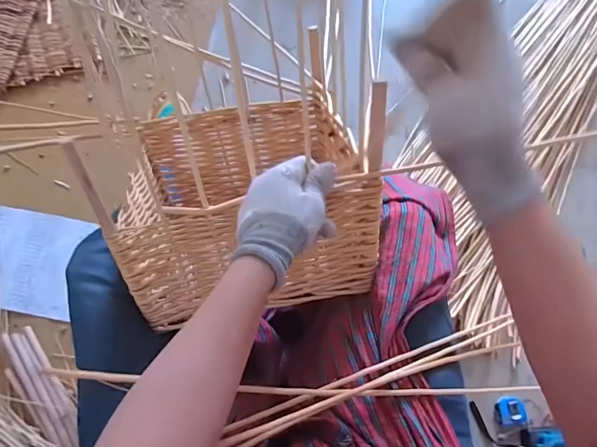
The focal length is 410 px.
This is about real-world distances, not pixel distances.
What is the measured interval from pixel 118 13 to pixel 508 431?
128.6 centimetres

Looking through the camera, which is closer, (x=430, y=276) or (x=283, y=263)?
(x=283, y=263)

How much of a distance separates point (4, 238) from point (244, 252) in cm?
77.6

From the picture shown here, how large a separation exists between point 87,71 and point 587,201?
120.8 cm

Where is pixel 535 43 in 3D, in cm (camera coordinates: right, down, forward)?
(55.9, -41.9, 103.5)

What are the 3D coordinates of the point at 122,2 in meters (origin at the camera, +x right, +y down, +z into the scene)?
(-0.443, -0.546, 1.062)

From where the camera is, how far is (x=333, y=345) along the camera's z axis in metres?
0.538

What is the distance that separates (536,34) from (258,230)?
1.008m

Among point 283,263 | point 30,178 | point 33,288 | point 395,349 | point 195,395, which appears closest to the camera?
point 195,395

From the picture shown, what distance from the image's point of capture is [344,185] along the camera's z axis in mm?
463

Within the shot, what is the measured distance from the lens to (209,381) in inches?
12.08

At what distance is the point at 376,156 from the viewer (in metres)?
0.439

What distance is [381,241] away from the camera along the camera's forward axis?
0.535m

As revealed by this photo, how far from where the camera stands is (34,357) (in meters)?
0.786

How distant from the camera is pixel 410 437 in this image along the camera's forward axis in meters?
0.432

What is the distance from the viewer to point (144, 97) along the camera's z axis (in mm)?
1000

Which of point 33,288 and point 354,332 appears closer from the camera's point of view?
point 354,332

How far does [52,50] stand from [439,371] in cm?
110.6

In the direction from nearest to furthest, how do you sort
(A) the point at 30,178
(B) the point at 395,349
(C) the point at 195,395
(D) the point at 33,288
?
(C) the point at 195,395, (B) the point at 395,349, (D) the point at 33,288, (A) the point at 30,178

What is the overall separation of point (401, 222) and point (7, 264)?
822mm

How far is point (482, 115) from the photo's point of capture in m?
0.313

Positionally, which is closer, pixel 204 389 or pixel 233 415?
pixel 204 389

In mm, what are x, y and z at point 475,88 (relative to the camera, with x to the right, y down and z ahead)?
(131, -98, 319)
